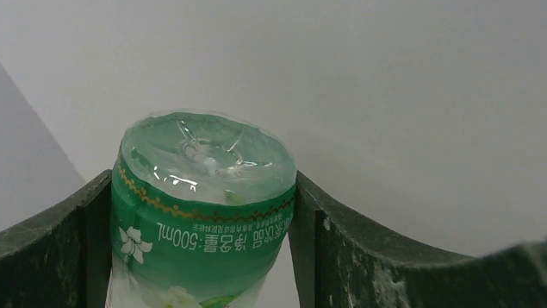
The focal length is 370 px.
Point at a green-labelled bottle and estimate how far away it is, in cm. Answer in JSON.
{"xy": [204, 245], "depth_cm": 10.6}
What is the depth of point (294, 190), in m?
0.12
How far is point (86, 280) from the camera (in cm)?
10.4
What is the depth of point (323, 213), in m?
0.10
